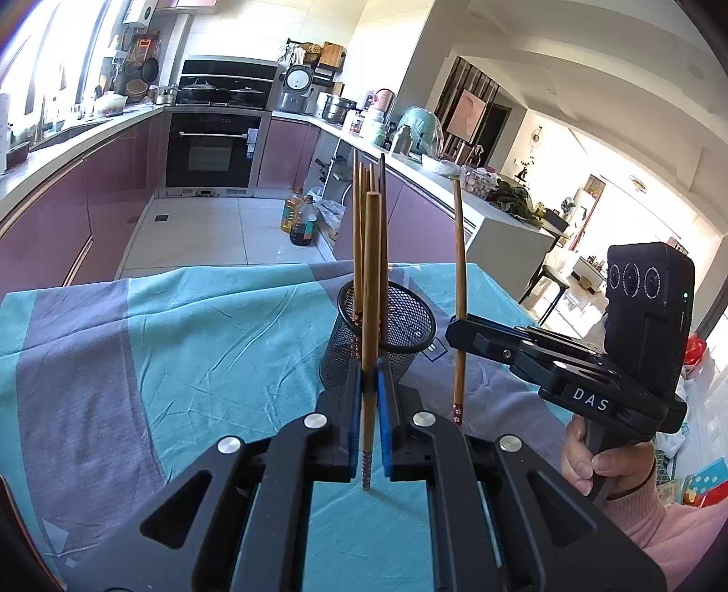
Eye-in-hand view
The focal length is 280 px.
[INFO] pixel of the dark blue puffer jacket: not in view
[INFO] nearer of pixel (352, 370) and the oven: pixel (352, 370)
